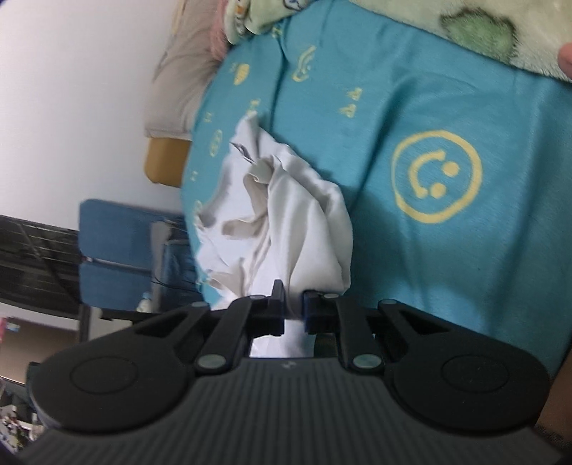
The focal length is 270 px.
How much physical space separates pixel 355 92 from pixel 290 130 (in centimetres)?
12.0

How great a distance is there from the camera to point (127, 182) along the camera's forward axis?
3.816ft

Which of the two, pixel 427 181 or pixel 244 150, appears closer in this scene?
pixel 427 181

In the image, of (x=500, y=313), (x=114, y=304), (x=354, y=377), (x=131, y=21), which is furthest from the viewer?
(x=114, y=304)

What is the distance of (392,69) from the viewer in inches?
8.51

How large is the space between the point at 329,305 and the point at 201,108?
0.93 metres

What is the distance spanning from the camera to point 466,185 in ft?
0.48

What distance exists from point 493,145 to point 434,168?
0.05 m

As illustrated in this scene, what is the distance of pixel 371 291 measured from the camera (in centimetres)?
19.6

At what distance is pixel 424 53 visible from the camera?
0.19 meters

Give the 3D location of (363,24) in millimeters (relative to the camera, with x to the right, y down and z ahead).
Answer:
(93, -251, 260)

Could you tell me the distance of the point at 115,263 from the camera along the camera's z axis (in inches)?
50.77

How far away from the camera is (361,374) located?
5.3 cm

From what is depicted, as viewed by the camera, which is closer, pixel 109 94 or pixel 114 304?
pixel 109 94

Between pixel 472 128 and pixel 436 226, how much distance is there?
0.256 ft

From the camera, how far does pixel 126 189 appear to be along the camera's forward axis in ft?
3.86

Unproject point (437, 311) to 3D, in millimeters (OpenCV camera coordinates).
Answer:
(95, 58, 146)

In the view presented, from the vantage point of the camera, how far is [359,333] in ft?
0.23

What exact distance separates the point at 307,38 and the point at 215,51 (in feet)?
1.92

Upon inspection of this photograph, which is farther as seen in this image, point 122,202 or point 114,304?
point 114,304

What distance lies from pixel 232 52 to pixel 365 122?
0.75 m

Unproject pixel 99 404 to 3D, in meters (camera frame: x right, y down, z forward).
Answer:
(-0.039, 0.037, 0.033)

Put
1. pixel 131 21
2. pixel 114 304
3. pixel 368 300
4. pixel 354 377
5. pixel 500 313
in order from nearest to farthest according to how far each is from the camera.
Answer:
pixel 354 377 → pixel 500 313 → pixel 368 300 → pixel 131 21 → pixel 114 304
